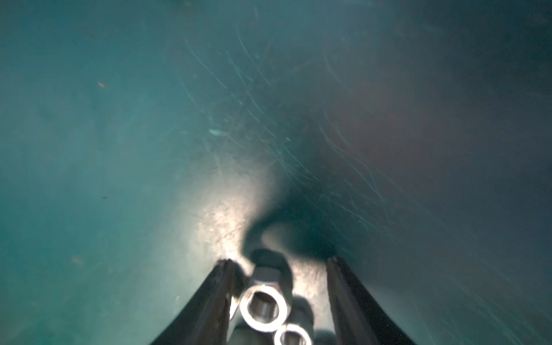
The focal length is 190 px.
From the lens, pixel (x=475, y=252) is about 8.8 cm away.
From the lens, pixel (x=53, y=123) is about 11.9 cm away.
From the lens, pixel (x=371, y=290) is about 9.8 cm away.
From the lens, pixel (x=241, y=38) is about 9.5 cm away.
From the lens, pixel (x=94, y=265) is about 12.6 cm away.
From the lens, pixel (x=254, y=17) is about 9.3 cm away.
